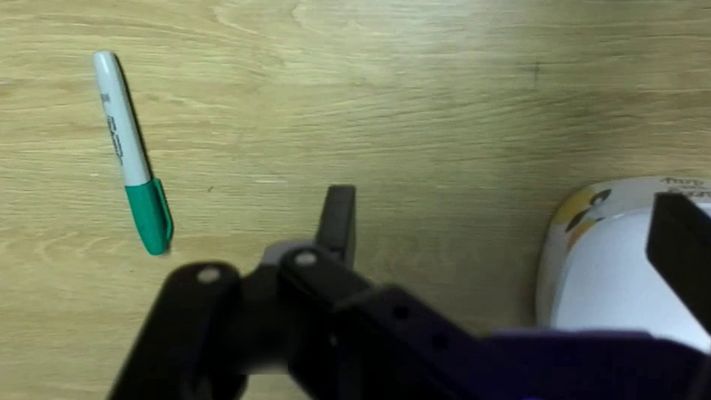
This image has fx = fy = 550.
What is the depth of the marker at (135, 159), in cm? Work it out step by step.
Actual size ≈ 13.6 cm
Opposite edges: (104, 50), (162, 252)
Size in the image = √((162 − 104)² + (252 − 50)²) = 210 px
Distance from the camera = focal length × actual size / size in the image = 550 × 13.6 / 210 = 35.6 cm
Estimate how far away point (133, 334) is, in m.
0.413
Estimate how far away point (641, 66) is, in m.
0.344
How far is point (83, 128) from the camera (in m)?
0.366
